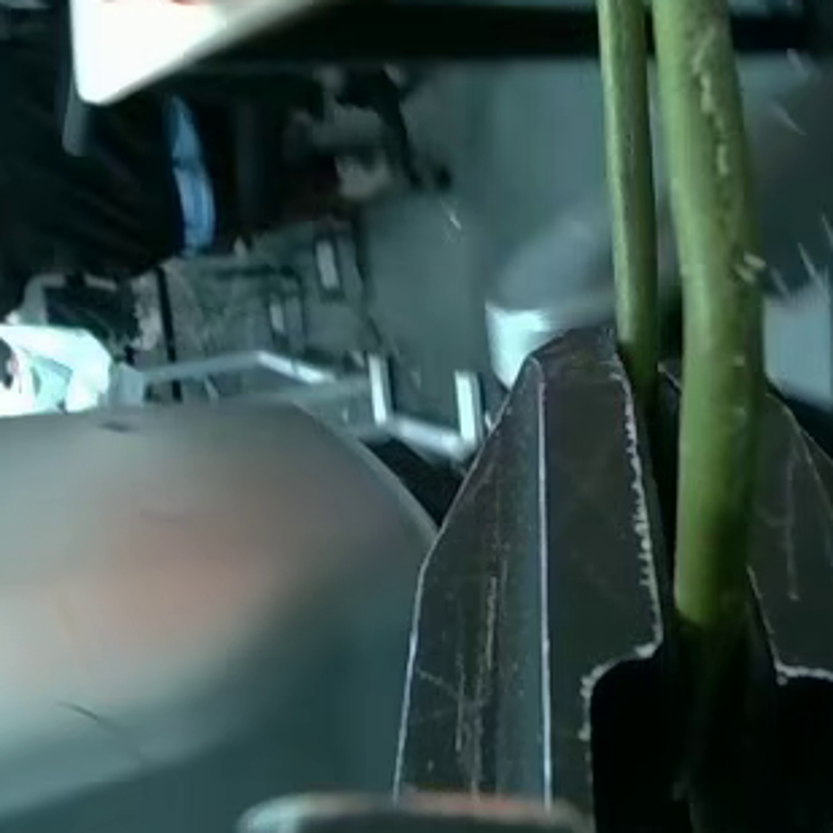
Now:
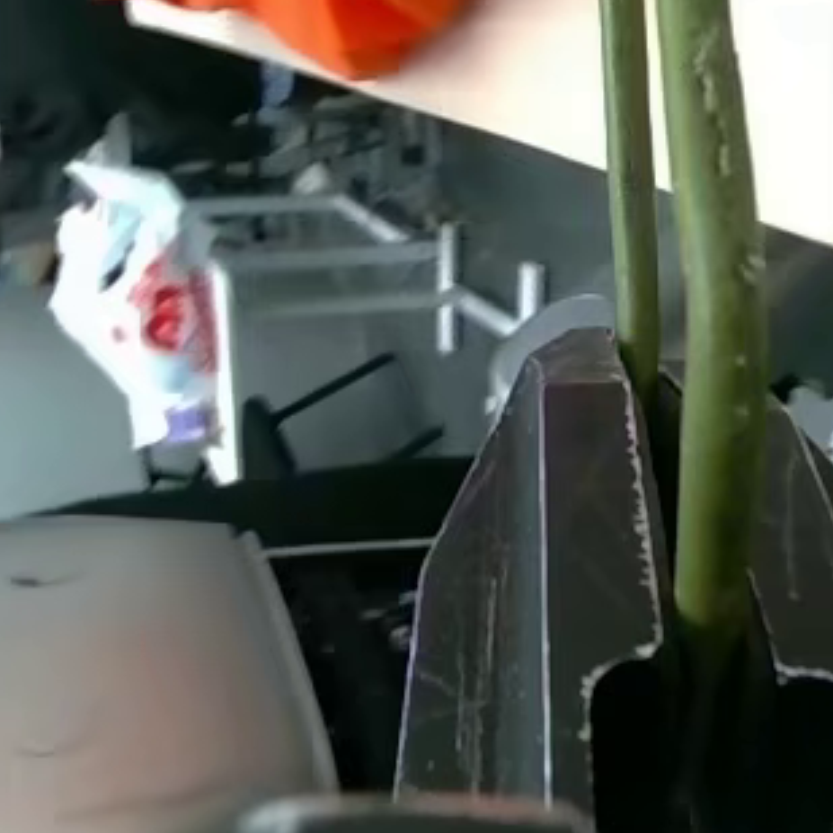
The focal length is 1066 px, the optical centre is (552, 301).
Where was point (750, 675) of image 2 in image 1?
on the gripper
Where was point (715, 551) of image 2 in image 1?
on the gripper
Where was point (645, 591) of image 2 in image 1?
on the gripper
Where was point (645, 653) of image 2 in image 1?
on the gripper
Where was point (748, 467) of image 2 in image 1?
on the gripper
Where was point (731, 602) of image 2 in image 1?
on the gripper
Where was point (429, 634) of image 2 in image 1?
on the gripper
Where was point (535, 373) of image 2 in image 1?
on the gripper
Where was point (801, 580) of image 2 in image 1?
on the gripper
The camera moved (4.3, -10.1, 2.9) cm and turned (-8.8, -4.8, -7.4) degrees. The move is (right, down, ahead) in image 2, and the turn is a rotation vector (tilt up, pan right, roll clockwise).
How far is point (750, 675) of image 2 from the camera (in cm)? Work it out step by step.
Same point in image 1: it moves with the camera, so can't triangulate
Estimated depth ≈ 6.0 cm
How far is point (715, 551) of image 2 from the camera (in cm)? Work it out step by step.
Same point in image 1: it moves with the camera, so can't triangulate
Estimated depth ≈ 6.1 cm
